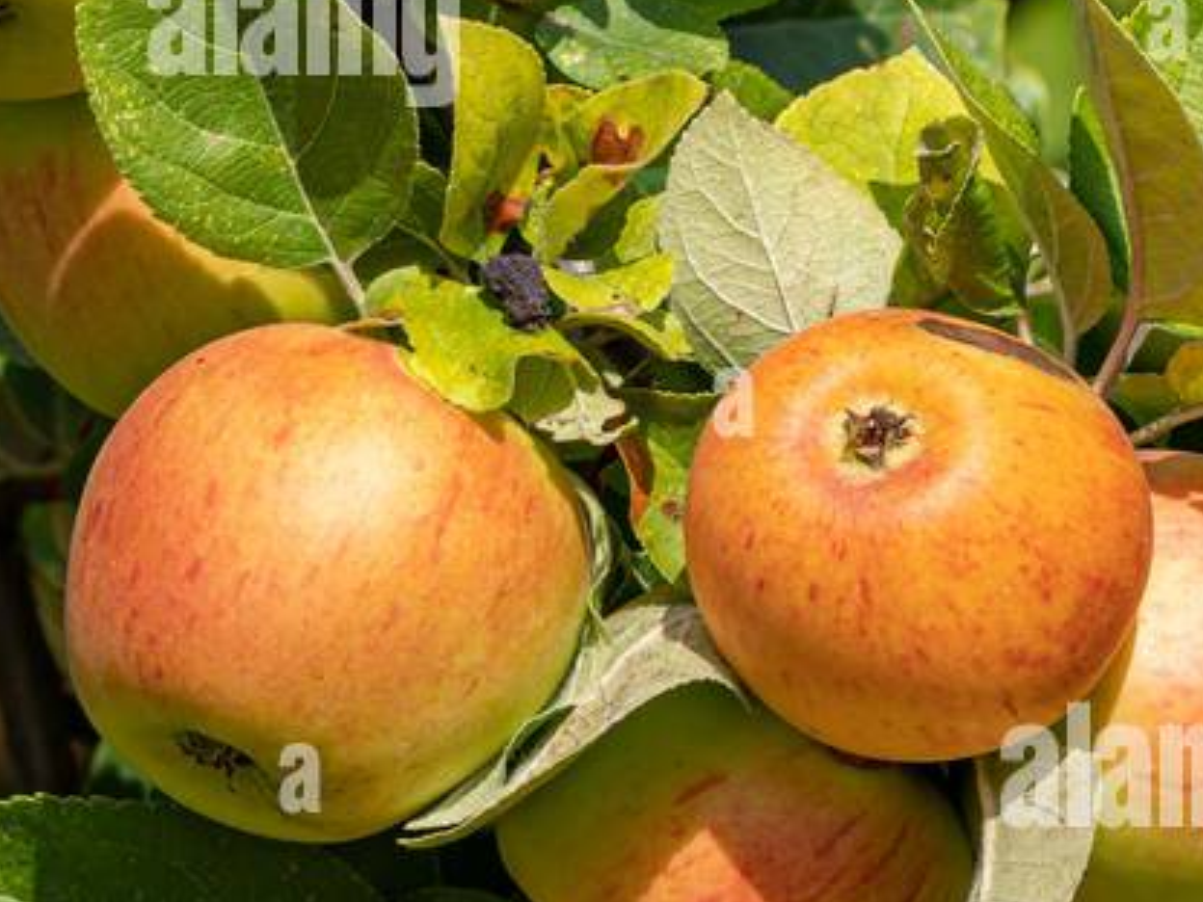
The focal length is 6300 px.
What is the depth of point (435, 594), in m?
0.807
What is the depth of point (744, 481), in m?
0.806
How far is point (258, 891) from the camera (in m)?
0.858
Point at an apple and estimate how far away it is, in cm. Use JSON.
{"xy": [319, 585], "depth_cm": 80.2}
